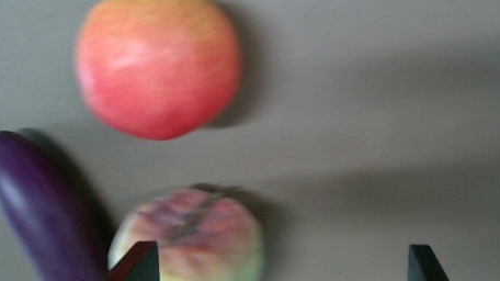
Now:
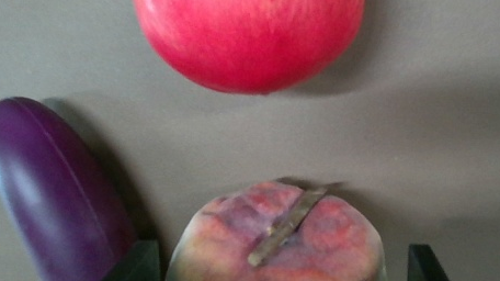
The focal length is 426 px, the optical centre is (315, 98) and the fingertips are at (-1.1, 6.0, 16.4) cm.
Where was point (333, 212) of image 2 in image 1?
[225, 209]
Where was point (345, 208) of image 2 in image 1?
[234, 205]
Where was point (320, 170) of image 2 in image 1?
[224, 178]
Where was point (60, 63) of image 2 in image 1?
[33, 104]
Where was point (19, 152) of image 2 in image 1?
[6, 172]
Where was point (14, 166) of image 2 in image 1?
[4, 182]
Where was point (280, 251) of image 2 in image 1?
[184, 236]
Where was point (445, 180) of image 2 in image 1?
[308, 183]
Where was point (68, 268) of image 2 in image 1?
[47, 250]
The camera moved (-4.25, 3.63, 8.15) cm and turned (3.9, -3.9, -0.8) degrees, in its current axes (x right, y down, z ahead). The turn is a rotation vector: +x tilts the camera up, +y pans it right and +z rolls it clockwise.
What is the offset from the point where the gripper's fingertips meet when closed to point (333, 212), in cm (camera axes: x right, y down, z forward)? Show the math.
Same point in image 1: (225, 209)
Lens distortion: small
Corrected for the turn = (225, 209) rotated by (-3.9, 3.9, 0.8) degrees = (252, 238)
Shift in x = 252 − 333 = -81 px
Pixels from centre = 252 − 315 = -63 px
Depth = (focal length × move right − pixels from centre × move ahead) ÷ shift = (426 × (-4.25) − (-63) × 8.15) ÷ (-81) = (-1810.5 − (-513.45)) ÷ (-81) = -1297.05 ÷ (-81) = 16.0 cm
Right of the camera = (x − centre x) × depth ÷ focal length = (333 − 315) × 16.0 ÷ 426 = 0.7 cm
Down from the camera = (y − centre y) × depth ÷ focal length = (212 − 98) × 16.0 ÷ 426 = 4.3 cm
From the fingertips = (right, down, depth) − fingertips = (0.7, 4.3, 16.0) − (-1.1, 6.0, 16.4) = (1.8, -1.7, -0.4) cm
Between the fingers? maybe
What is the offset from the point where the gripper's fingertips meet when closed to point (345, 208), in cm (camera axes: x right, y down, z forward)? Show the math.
Same point in image 1: (234, 205)
Lens distortion: small
Corrected for the turn = (234, 205) rotated by (-3.9, 3.9, 0.8) degrees = (261, 234)
Shift in x = 261 − 345 = -84 px
Pixels from centre = 261 − 315 = -54 px
Depth = (focal length × move right − pixels from centre × move ahead) ÷ shift = (426 × (-4.25) − (-54) × 8.15) ÷ (-84) = (-1810.5 − (-440.1)) ÷ (-84) = -1370.4 ÷ (-84) = 16.3 cm
Right of the camera = (x − centre x) × depth ÷ focal length = (345 − 315) × 16.3 ÷ 426 = 1.1 cm
Down from the camera = (y − centre y) × depth ÷ focal length = (208 − 98) × 16.3 ÷ 426 = 4.2 cm
From the fingertips = (right, down, depth) − fingertips = (1.1, 4.2, 16.3) − (-1.1, 6.0, 16.4) = (2.2, -1.8, -0.1) cm
Between the fingers? maybe
